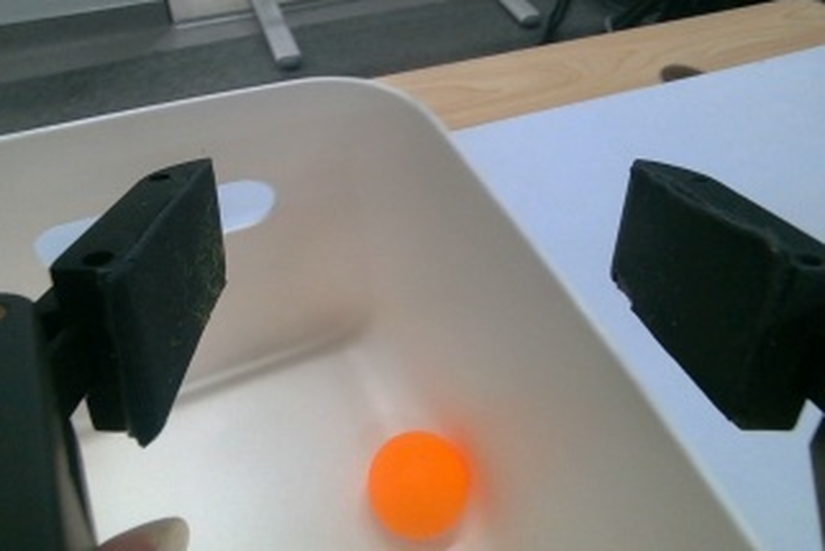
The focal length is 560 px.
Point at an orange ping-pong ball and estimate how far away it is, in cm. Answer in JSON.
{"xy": [418, 477], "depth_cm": 23.2}
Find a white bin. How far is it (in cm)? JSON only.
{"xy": [398, 321], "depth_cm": 24.9}
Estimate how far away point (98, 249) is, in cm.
7.4
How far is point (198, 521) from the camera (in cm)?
23.2
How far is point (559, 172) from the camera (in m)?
0.379
